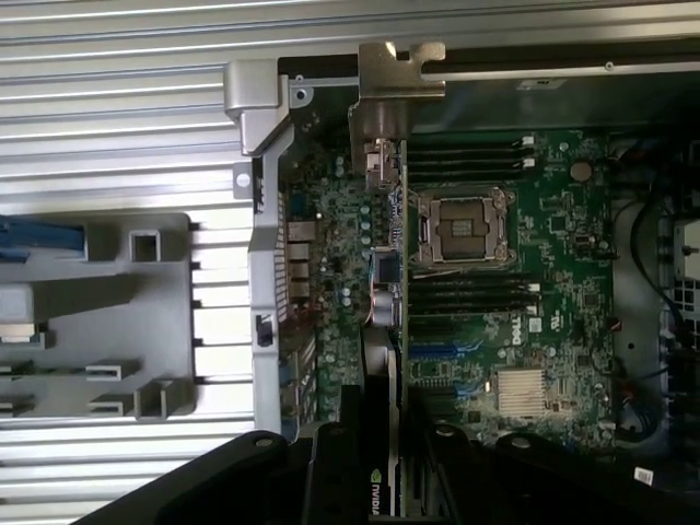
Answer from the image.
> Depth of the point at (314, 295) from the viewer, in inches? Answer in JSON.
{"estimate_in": 16.2}
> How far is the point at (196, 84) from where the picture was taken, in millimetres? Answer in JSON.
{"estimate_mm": 433}
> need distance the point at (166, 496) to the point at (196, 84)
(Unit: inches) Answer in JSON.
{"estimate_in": 17.1}
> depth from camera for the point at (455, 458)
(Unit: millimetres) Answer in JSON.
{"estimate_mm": 99}
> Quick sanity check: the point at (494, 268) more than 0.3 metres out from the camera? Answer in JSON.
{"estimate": true}
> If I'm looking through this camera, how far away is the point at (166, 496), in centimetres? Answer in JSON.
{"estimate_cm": 8.4}
